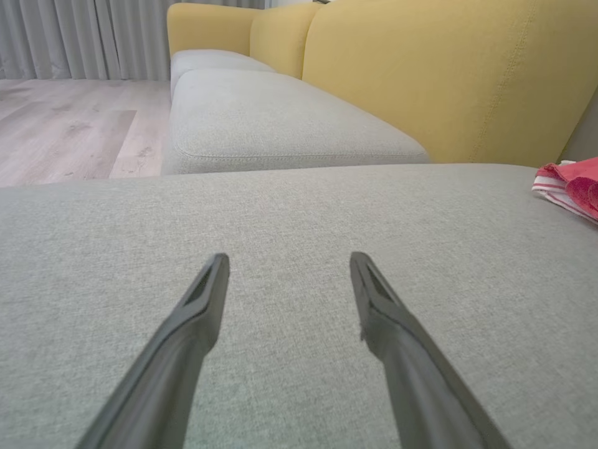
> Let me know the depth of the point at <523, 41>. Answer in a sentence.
I'd estimate 0.564 metres.
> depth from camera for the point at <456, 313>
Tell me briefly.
0.183 metres or so.
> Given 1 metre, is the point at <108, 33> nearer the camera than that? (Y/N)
N.
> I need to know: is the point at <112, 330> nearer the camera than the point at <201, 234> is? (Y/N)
Y.
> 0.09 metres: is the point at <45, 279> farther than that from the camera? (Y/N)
Y.
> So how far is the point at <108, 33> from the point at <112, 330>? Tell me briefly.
Somewhere around 3.580 metres.
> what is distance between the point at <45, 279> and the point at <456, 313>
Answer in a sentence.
I'd say 0.246 metres.
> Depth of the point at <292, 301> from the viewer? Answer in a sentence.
Its depth is about 0.176 metres.
